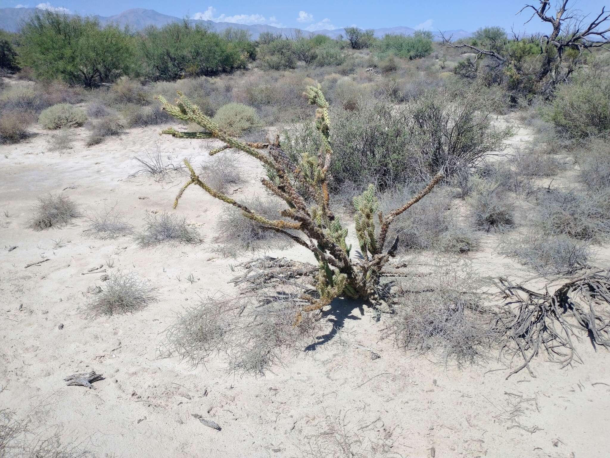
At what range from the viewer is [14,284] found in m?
4.54

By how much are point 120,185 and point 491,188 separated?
6.86 m

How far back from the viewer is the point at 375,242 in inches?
151

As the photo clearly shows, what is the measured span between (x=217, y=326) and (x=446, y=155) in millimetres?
5102

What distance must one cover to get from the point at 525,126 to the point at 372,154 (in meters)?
6.07

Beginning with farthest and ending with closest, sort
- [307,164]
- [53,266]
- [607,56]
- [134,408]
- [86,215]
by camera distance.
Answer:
[607,56]
[86,215]
[53,266]
[307,164]
[134,408]

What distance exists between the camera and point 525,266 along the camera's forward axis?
4.26 meters

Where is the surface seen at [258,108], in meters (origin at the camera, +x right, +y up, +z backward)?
(-1.59, 4.09, -13.08)

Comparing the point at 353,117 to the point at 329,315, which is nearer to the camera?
the point at 329,315

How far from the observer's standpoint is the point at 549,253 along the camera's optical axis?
4.20 m

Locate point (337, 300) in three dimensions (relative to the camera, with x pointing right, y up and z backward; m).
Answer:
(0.34, -0.75, -4.03)

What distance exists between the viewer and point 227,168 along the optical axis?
7.96 metres

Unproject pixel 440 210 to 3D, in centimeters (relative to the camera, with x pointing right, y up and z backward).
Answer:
(185, 26, -523)

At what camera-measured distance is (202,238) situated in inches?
220

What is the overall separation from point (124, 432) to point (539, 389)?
3002mm

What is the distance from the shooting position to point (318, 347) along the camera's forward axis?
134 inches

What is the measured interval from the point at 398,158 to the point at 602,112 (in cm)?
449

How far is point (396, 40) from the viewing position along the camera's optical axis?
2747 cm

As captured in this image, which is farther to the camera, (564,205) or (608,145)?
(608,145)

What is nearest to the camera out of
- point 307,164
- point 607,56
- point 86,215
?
point 307,164

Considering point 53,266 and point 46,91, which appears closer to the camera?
point 53,266

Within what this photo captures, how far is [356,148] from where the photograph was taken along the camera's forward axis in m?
6.69

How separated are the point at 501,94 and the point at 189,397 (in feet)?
31.3
